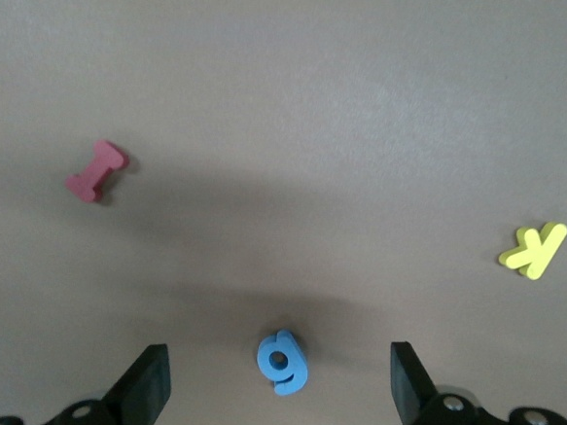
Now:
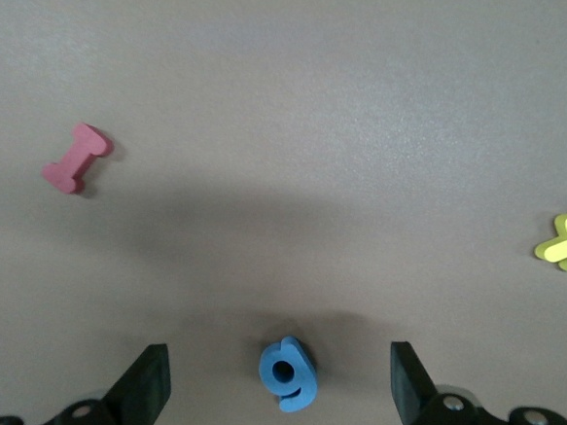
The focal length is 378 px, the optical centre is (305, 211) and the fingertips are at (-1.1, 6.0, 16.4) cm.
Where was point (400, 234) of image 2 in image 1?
[384, 231]
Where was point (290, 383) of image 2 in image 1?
[284, 370]
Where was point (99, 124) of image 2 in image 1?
[117, 141]
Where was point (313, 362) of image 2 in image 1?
[305, 350]
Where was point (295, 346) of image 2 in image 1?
[289, 338]
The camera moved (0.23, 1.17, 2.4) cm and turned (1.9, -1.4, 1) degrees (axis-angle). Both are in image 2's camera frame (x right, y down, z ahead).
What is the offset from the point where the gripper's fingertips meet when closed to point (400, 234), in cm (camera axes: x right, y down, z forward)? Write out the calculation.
Match in image 1: (384, 231)
Lens distortion: small
With the camera's turn undone = (384, 231) rotated by (-1.9, 1.4, -1) degrees = (394, 242)
Disparity in y = 242 - 234 = 8 px, too small to triangulate
Estimated depth ~ 18.0 cm
Right of the camera = (x - centre x) * depth / focal length = (400 - 305) * 18.0 / 378 = 4.5 cm
Down from the camera = (y - centre y) * depth / focal length = (234 - 211) * 18.0 / 378 = 1.1 cm
From the fingertips = (right, down, depth) - fingertips = (4.5, 1.1, 18.0) - (-1.1, 6.0, 16.4) = (5.6, -4.9, 1.6) cm
Between the fingers? no
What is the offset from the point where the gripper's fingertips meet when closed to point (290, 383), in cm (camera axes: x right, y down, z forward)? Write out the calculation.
Match in image 1: (284, 370)
Lens distortion: small
With the camera's turn undone = (284, 370) rotated by (-1.9, 1.4, -1) degrees = (296, 385)
Disparity in x = 296 - 290 = 6 px, too small to triangulate
Estimated depth ~ 18.0 cm
Right of the camera = (x - centre x) * depth / focal length = (290 - 305) * 18.0 / 378 = -0.7 cm
Down from the camera = (y - centre y) * depth / focal length = (383 - 211) * 18.0 / 378 = 8.2 cm
From the fingertips = (right, down, depth) - fingertips = (-0.7, 8.2, 18.0) - (-1.1, 6.0, 16.4) = (0.4, 2.2, 1.6) cm
Between the fingers? no
